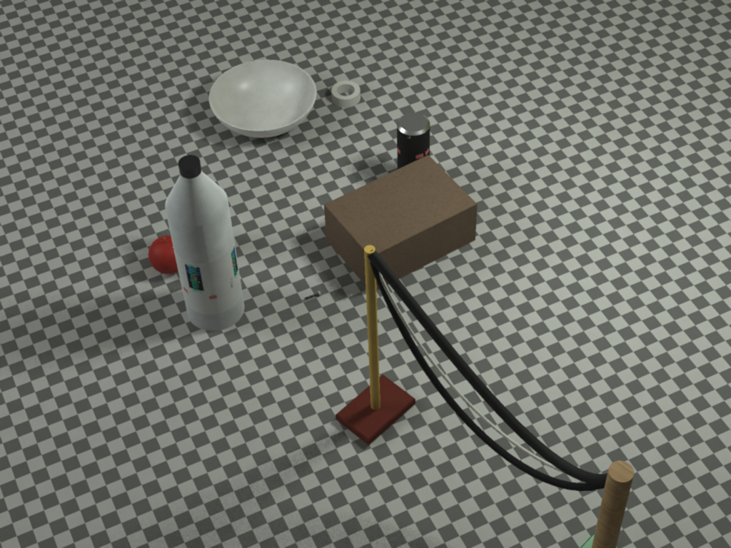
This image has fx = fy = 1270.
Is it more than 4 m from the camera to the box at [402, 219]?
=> No
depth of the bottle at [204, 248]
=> 1.78 m
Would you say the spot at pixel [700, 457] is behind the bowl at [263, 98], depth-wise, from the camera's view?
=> No
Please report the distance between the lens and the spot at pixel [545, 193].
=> 2.10 m
